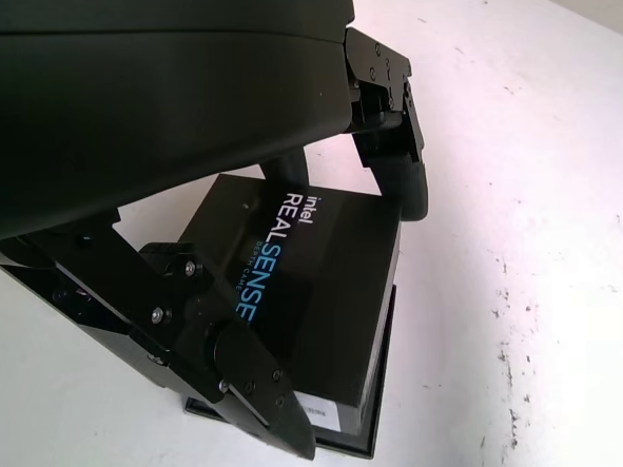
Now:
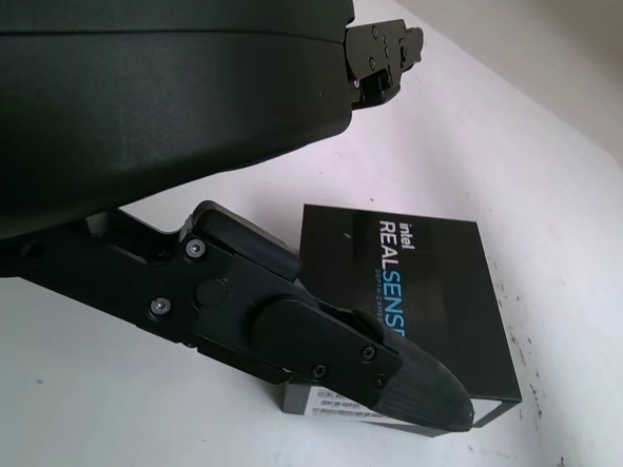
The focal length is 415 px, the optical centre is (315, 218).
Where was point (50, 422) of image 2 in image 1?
out of view
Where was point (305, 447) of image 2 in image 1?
[195, 448]
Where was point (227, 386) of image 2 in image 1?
[128, 385]
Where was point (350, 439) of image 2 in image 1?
[247, 446]
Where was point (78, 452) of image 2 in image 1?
out of view
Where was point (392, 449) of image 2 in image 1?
[294, 461]
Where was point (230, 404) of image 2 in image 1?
[127, 401]
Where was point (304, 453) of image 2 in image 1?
[192, 454]
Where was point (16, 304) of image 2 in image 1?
out of view
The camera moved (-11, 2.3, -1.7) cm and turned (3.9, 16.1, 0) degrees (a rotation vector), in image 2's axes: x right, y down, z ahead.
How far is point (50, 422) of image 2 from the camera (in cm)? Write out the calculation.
Match in image 1: out of view, so can't triangulate
Depth: about 14.5 cm
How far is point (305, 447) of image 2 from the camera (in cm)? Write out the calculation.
Match in image 1: (195, 448)
Lens distortion: small
Corrected for the turn = (195, 448) rotated by (-3.9, -16.1, 0) degrees = (44, 523)
Disparity in x = 44 - 305 = -261 px
Pixels from centre = 44 - 315 = -271 px
Depth = (focal length * move right - pixels from centre * move ahead) / disparity = (415 * (-11) - (-271) * (-1.7)) / (-261) = (-4565 - 460.7) / (-261) = -5025.7 / (-261) = 19.3 cm
